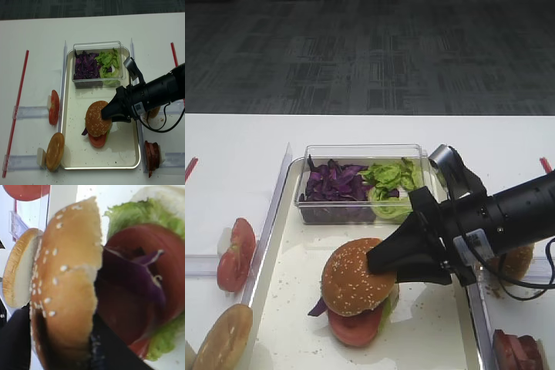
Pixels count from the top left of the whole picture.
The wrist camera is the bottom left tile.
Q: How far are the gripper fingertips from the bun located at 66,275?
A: 0.039 m
